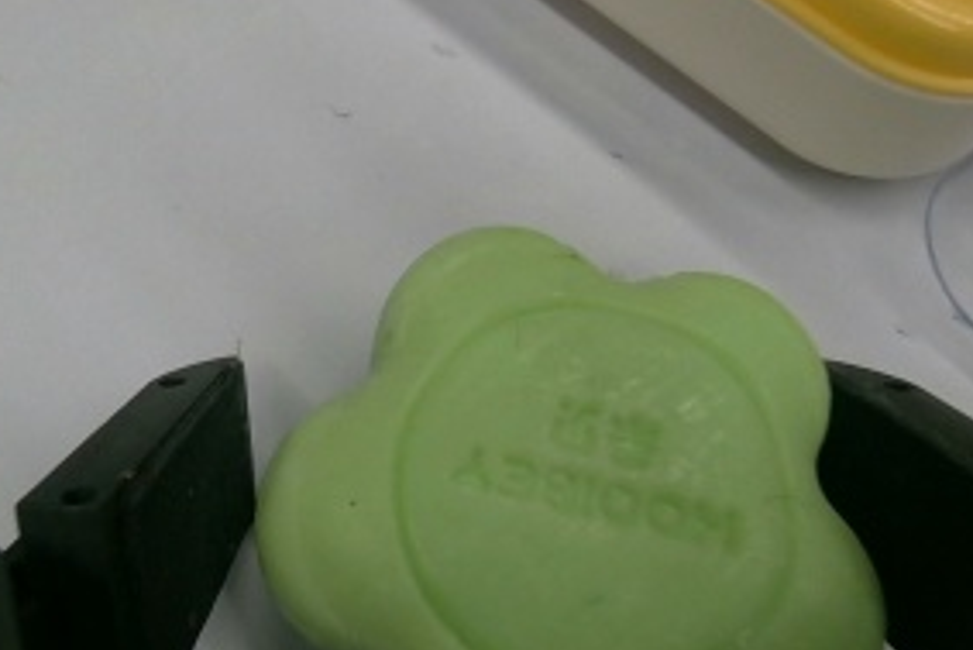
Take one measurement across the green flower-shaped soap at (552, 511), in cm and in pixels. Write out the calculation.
True size ~ 5.2 cm
Endpoints: (270, 580), (821, 446)
Apparent size = sqrt((821 - 270)**2 + (580 - 446)**2) = 567 px
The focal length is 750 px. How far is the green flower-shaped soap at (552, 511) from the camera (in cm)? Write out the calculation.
Depth = focal length * true size / apparent size = 750 * 5.2 / 567 = 6.9 cm
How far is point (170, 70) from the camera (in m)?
0.130
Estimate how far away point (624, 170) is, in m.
0.127
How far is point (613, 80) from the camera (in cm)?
13.3
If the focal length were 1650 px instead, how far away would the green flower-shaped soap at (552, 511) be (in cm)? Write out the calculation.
Depth = focal length * true size / apparent size = 1650 * 5.2 / 567 = 15.1 cm
